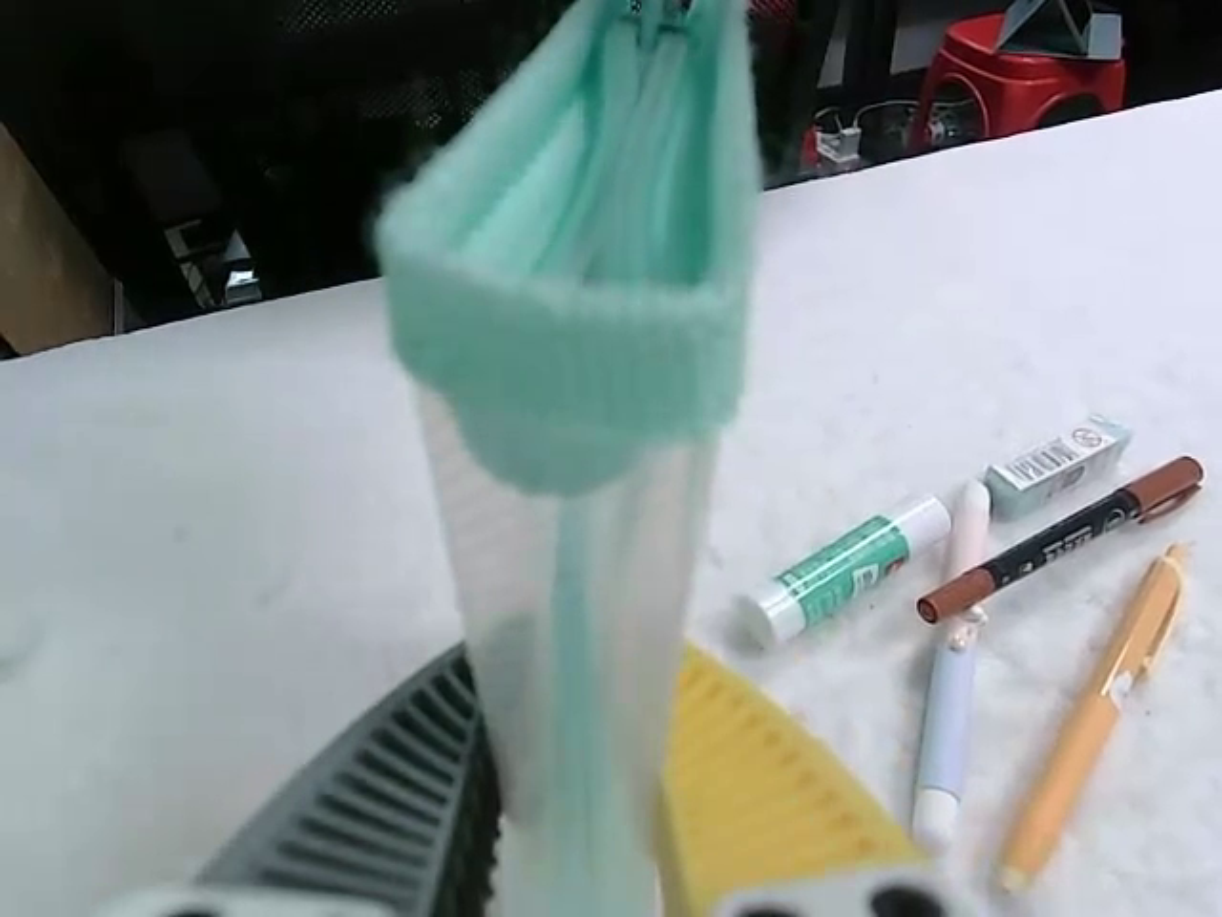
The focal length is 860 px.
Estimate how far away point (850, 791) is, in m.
0.098
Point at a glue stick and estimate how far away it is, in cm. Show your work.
Location: (804, 597)
Endpoints: (830, 542), (860, 591)
Apparent span = √((860 - 830)² + (591 - 542)²) = 57 px
Actual span ≈ 1.9 cm
Depth = focal length × actual span / apparent span = 860 × 1.9 / 57 = 28.7 cm
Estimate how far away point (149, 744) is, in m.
0.274
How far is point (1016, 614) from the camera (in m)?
0.293
